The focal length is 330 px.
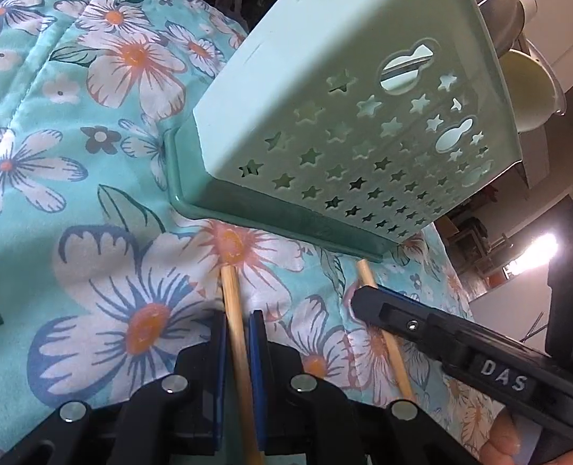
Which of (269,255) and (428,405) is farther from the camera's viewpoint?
(428,405)

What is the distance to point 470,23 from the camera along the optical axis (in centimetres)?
8.5

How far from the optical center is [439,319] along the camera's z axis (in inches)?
5.25

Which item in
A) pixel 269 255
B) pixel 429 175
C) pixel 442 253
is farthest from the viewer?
pixel 442 253

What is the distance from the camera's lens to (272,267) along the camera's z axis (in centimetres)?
14.3

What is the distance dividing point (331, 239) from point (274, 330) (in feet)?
0.263

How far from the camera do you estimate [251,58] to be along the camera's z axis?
0.115 meters

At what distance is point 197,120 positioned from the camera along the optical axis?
0.452 ft

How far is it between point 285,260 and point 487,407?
30.1 cm

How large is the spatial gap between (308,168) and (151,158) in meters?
0.067

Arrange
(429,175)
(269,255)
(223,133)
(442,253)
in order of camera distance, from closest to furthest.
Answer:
1. (223,133)
2. (269,255)
3. (429,175)
4. (442,253)

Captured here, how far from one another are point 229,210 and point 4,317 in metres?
0.099

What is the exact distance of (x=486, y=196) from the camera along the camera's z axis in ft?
12.785

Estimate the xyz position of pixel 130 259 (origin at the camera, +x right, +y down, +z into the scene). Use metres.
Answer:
(-0.048, 0.008, 0.093)

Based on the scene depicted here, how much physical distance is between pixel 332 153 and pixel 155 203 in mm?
74

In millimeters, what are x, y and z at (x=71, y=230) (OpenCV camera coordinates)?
(-61, -1, 79)

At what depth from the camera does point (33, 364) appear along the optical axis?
0.058 metres

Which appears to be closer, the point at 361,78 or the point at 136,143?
the point at 361,78

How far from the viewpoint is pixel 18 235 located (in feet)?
0.212

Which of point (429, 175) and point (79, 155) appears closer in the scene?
point (79, 155)

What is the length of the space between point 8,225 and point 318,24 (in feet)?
0.363

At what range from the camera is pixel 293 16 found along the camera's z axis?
0.327 ft

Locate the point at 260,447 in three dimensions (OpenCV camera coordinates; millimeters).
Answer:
(-5, 53, 68)
